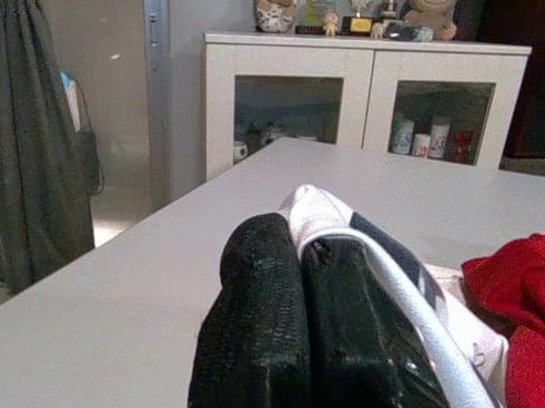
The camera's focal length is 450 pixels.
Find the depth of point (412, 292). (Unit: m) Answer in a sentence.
The z-distance from the camera to point (412, 292) is 0.092 m.
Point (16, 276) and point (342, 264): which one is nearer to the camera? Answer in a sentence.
Of point (16, 276) and point (342, 264), nearest the camera position is point (342, 264).
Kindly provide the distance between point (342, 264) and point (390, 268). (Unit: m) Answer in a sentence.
Point (342, 264) and point (390, 268) are 0.020 m apart.
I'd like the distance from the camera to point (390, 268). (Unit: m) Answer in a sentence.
The picture puts point (390, 268) at a depth of 0.091 m.
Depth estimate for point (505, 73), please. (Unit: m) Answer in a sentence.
Looking through the camera, point (505, 73) is about 1.083 m away.
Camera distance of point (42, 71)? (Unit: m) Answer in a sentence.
The camera sees point (42, 71) at a depth of 1.133 m.
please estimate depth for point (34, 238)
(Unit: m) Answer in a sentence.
In camera coordinates, point (34, 238) has a depth of 1.286 m.
